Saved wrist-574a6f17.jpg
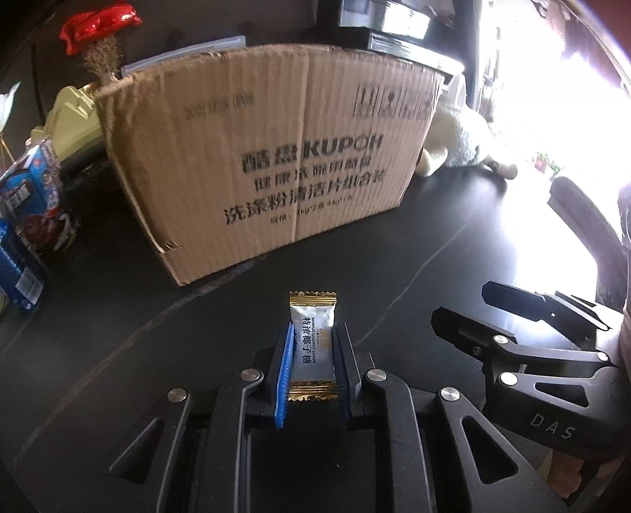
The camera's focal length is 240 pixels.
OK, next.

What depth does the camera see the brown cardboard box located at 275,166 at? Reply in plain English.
Around 0.133 m.
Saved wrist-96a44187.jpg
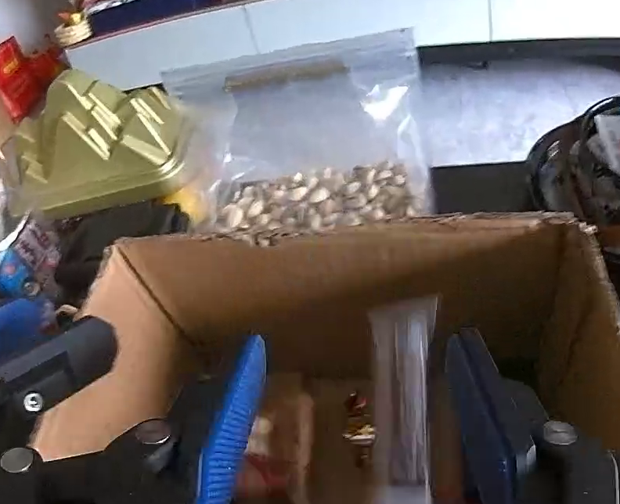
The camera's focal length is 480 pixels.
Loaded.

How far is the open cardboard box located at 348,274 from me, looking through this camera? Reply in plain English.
About 0.233 m from the camera.
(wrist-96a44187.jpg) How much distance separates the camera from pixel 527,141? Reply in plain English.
That's 1.075 m.
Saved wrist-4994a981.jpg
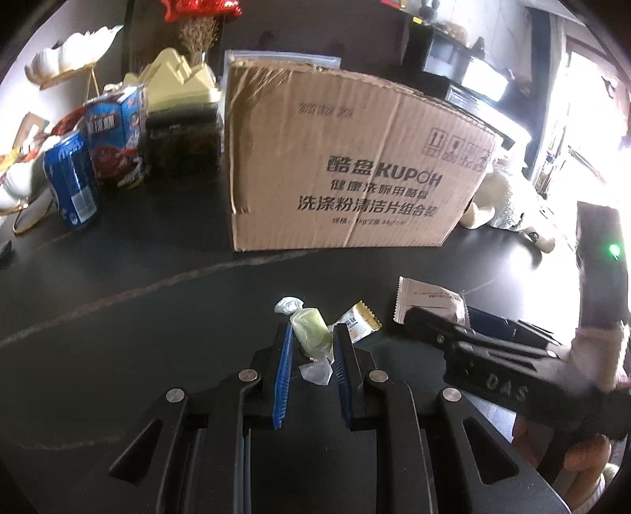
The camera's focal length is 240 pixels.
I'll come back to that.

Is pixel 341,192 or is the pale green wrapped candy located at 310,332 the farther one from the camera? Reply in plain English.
The farther one is pixel 341,192.
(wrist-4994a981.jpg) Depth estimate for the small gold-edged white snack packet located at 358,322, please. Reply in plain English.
Roughly 0.169 m from the viewpoint.
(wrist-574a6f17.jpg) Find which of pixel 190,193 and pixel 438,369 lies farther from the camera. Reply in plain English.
Pixel 438,369 is further away.
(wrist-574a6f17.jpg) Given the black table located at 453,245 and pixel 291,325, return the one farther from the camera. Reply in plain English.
The black table located at 453,245 is further away.
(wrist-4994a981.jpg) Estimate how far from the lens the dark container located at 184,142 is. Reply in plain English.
About 0.250 m from the camera.
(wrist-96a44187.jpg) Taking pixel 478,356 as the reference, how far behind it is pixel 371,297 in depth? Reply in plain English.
About 0.144 m.
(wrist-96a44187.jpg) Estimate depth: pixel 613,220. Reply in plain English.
It's about 0.313 m away.
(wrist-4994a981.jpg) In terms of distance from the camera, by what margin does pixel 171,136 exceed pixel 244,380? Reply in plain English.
Estimated 0.163 m.
